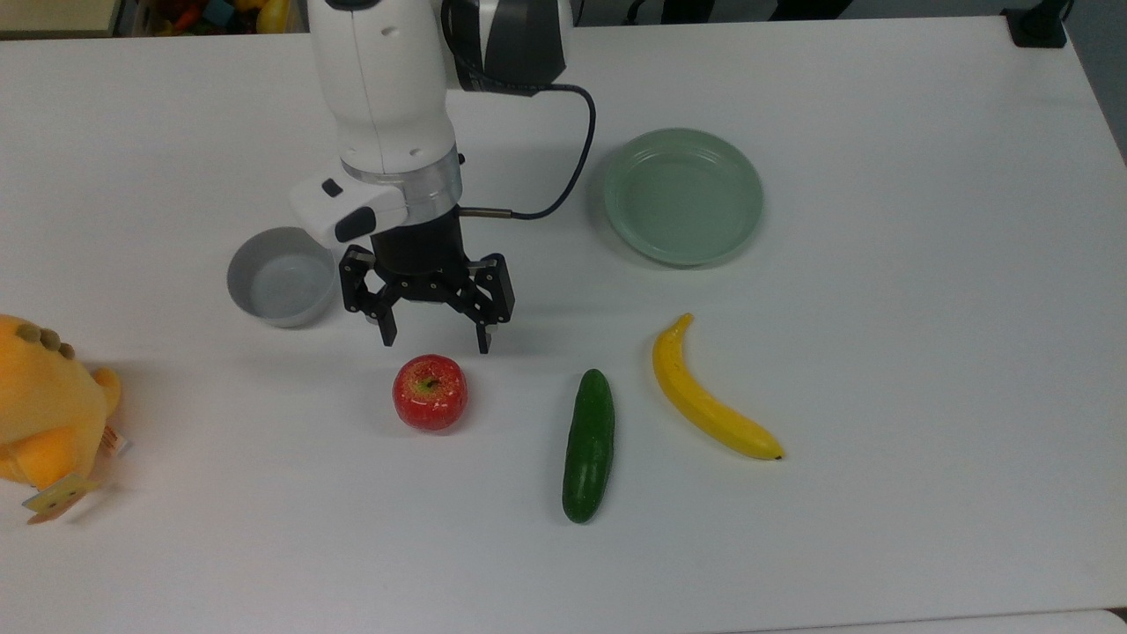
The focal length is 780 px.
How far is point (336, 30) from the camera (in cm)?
49.3
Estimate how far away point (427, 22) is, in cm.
51.4
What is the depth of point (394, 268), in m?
0.634
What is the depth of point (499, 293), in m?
0.670
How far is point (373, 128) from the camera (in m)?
0.537
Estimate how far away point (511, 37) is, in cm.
57.0
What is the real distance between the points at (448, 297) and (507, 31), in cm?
22.6
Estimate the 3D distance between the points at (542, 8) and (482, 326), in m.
0.275
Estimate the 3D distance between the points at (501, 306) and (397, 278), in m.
0.092
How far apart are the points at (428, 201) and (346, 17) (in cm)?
14.3
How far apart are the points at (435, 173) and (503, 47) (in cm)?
10.4
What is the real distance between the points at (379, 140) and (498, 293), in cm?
17.8
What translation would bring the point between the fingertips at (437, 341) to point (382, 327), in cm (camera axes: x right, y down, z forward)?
-4.7, -1.4, -2.0
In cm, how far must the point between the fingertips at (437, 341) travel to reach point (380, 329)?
5.3
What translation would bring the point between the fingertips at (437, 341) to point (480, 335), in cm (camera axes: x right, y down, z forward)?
4.4, -0.7, -3.1
